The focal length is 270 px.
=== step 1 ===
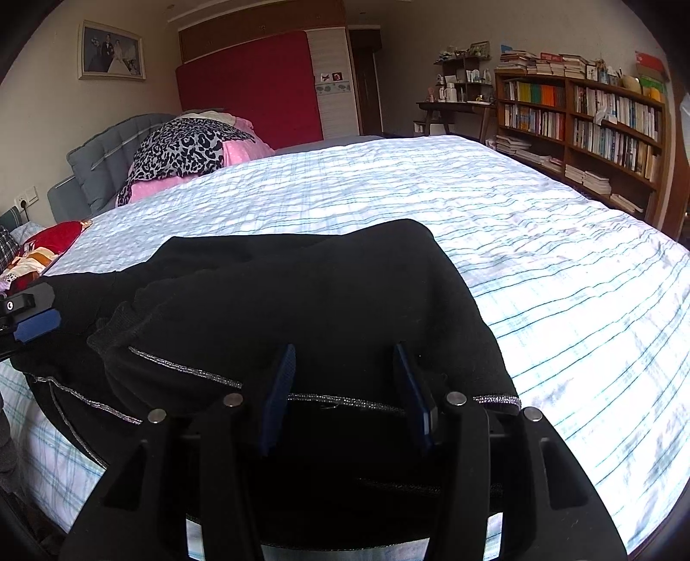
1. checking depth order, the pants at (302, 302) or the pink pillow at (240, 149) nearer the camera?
The pants is closest.
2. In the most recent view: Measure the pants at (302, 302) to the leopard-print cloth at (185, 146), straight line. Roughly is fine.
Just about 1131 millimetres.
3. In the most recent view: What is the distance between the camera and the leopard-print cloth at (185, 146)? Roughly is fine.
Its depth is about 873 millimetres.
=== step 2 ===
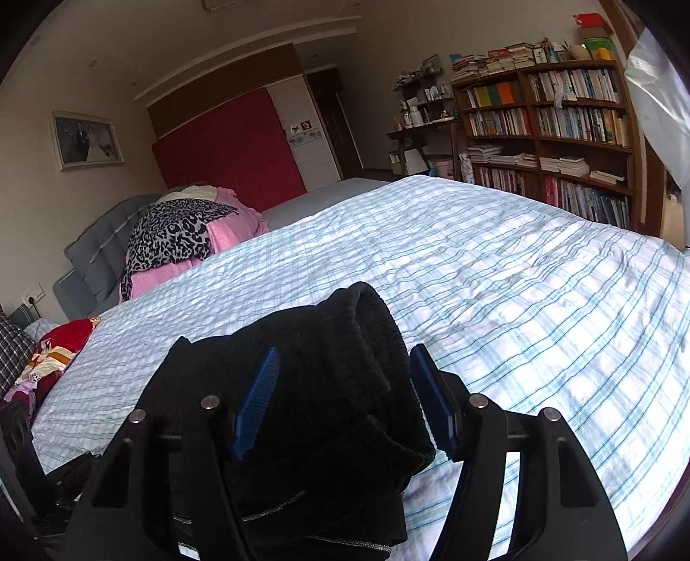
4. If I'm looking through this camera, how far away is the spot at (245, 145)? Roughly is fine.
It's about 3022 millimetres away.
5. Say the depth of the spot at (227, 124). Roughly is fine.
Around 2856 millimetres.
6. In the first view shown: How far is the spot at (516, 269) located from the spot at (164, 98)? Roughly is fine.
They're about 3600 millimetres apart.
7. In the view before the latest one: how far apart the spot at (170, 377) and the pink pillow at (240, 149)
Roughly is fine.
That's roughly 1132 millimetres.
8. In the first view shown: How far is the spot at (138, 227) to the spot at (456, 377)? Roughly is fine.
That's roughly 686 millimetres.
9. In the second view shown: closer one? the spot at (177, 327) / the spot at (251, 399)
Looks like the spot at (251, 399).
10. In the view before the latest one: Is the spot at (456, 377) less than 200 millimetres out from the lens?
yes
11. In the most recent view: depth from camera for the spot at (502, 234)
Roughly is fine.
About 339 millimetres.
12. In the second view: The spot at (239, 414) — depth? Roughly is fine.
Depth: 67 millimetres.
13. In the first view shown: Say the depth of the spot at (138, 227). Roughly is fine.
It's roughly 490 millimetres from the lens.
